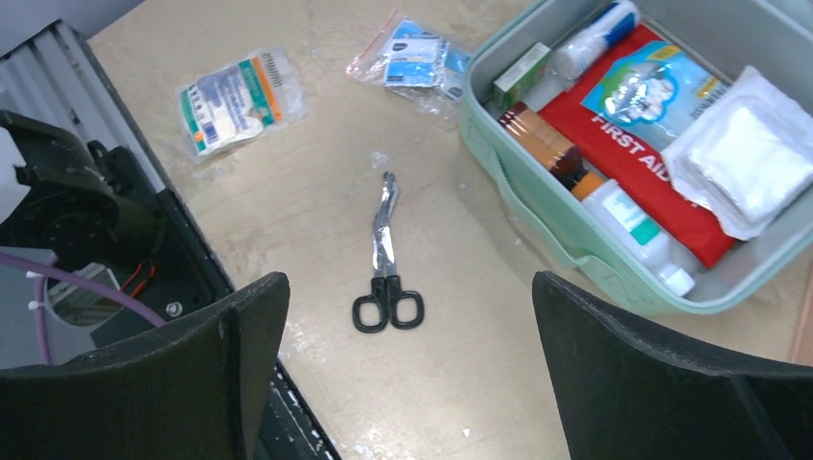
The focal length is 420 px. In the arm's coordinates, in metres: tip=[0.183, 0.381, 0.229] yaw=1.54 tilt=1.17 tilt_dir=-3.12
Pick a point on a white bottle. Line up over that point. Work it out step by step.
White bottle: pixel (608, 203)
Spot straight below the gripper: (443, 321)
Offset right in the picture ≈ 0.129 m
Offset up in the picture ≈ 0.084 m
Picture right, in the arm's axes = (cos(yaw), sin(yaw)) = (cos(1.54), sin(1.54)) = (0.031, 1.000)
Picture up, in the arm's axes = (-sin(yaw), cos(yaw)) = (-1.000, 0.031)
Move = offset right * picture right + offset up * picture up = 0.129 * (0.031, 1.000) + 0.084 * (-1.000, 0.031) = (-0.080, 0.132) m
Goal = tip + move = (0.183, 0.381) + (-0.080, 0.132) = (0.103, 0.513) m
Length of the move = sqrt((-0.080)^2 + 0.132^2) = 0.154 m
Lined up already (within 0.02 m)? 0.154 >= 0.02, so no
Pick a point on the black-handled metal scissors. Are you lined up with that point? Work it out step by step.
Black-handled metal scissors: pixel (387, 294)
Spot straight below the gripper: (443, 321)
Offset right in the picture ≈ -0.049 m
Offset up in the picture ≈ 0.024 m
Picture right, in the arm's axes = (cos(yaw), sin(yaw)) = (cos(1.54), sin(1.54)) = (0.031, 1.000)
Picture up, in the arm's axes = (-sin(yaw), cos(yaw)) = (-1.000, 0.031)
Move = offset right * picture right + offset up * picture up = -0.049 * (0.031, 1.000) + 0.024 * (-1.000, 0.031) = (-0.026, -0.048) m
Goal = tip + move = (0.183, 0.381) + (-0.026, -0.048) = (0.157, 0.333) m
Length of the move = sqrt((-0.026)^2 + (-0.048)^2) = 0.055 m
Lined up (within 0.02 m)? 0.055 >= 0.02, so no
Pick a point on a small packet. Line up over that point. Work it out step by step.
Small packet: pixel (241, 103)
Spot straight below the gripper: (443, 321)
Offset right in the picture ≈ -0.201 m
Offset up in the picture ≈ 0.218 m
Picture right, in the arm's axes = (cos(yaw), sin(yaw)) = (cos(1.54), sin(1.54)) = (0.031, 1.000)
Picture up, in the arm's axes = (-sin(yaw), cos(yaw)) = (-1.000, 0.031)
Move = offset right * picture right + offset up * picture up = -0.201 * (0.031, 1.000) + 0.218 * (-1.000, 0.031) = (-0.224, -0.194) m
Goal = tip + move = (0.183, 0.381) + (-0.224, -0.194) = (-0.041, 0.187) m
Length of the move = sqrt((-0.224)^2 + (-0.194)^2) = 0.296 m
Lined up already (within 0.02 m)? 0.296 >= 0.02, so no
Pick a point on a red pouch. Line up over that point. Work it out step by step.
Red pouch: pixel (625, 158)
Spot straight below the gripper: (443, 321)
Offset right in the picture ≈ 0.158 m
Offset up in the picture ≈ 0.133 m
Picture right, in the arm's axes = (cos(yaw), sin(yaw)) = (cos(1.54), sin(1.54)) = (0.031, 1.000)
Picture up, in the arm's axes = (-sin(yaw), cos(yaw)) = (-1.000, 0.031)
Move = offset right * picture right + offset up * picture up = 0.158 * (0.031, 1.000) + 0.133 * (-1.000, 0.031) = (-0.128, 0.162) m
Goal = tip + move = (0.183, 0.381) + (-0.128, 0.162) = (0.055, 0.543) m
Length of the move = sqrt((-0.128)^2 + 0.162^2) = 0.206 m
Lined up already (within 0.02 m)? 0.206 >= 0.02, so no
